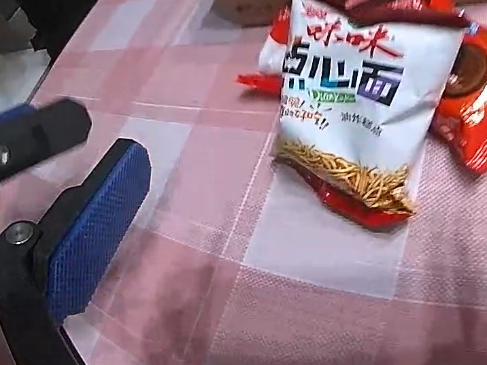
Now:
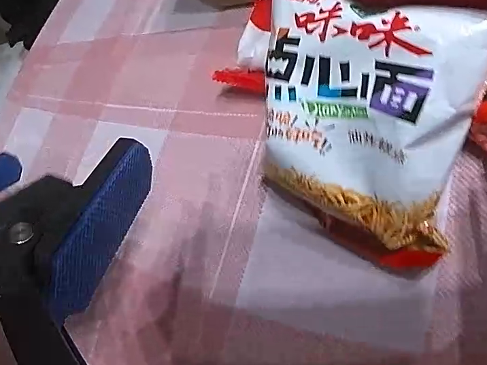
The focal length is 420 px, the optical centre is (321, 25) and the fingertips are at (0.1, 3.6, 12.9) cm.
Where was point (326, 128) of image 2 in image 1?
[325, 109]
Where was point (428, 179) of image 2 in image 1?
[400, 151]
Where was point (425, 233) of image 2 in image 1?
[397, 198]
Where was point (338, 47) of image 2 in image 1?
[337, 51]
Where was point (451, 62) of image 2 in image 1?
[416, 62]
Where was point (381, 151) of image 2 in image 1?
[364, 126]
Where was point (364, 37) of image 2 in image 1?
[355, 43]
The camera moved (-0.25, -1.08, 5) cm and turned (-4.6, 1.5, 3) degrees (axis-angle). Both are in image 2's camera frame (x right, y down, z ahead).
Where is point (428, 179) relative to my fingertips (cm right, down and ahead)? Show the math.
Match in image 1: (400, 151)
Lens distortion: large, but it mostly cancels out here
Without the rotation = (400, 151) rotated by (4.6, -1.5, -3) degrees = (393, 111)
Parallax in y = 111 - 179 = -68 px
Pixels from centre = 111 - 25 = 86 px
Depth = (focal length * move down - pixels from centre * move ahead) / parallax = (420 * (-1.08) - 86 * 5) / (-68) = (-453.6 - 430) / (-68) = -883.6 / (-68) = 13.0 cm
Right of the camera ~ 3.6 cm
Down from the camera ~ 5.1 cm
Offset = (right, down, depth) - fingertips = (3.6, 5.1, 13.0) - (0.1, 3.6, 12.9) = (3.5, 1.5, 0.1) cm
Would closing now pinch that exact spot? maybe
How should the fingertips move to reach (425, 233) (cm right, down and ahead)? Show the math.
Match in image 1: (397, 198)
Lens distortion: too large to triangulate
Depth by eye ~ 12.2 cm
Right of the camera ~ 3.4 cm
Down from the camera ~ 6.8 cm
Offset = (right, down, depth) - fingertips = (3.4, 6.8, 12.2) - (0.1, 3.6, 12.9) = (3.3, 3.2, -0.7) cm
Would closing now pinch that exact spot? no
